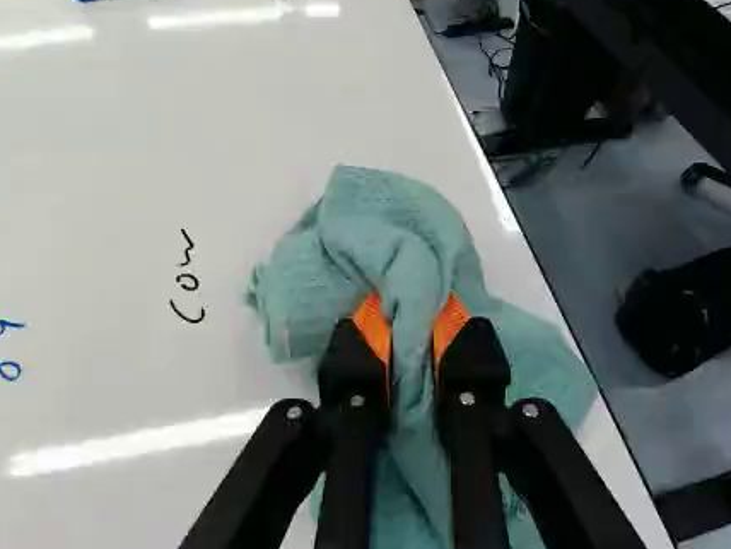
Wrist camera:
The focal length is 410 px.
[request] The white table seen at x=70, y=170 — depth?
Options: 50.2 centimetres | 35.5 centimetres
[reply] 35.5 centimetres
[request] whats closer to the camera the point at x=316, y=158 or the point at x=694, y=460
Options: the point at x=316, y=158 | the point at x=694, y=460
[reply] the point at x=316, y=158
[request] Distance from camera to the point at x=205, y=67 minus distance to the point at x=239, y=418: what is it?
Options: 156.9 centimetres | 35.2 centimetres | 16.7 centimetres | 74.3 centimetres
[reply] 16.7 centimetres
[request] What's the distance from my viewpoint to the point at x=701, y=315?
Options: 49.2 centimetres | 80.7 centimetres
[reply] 80.7 centimetres
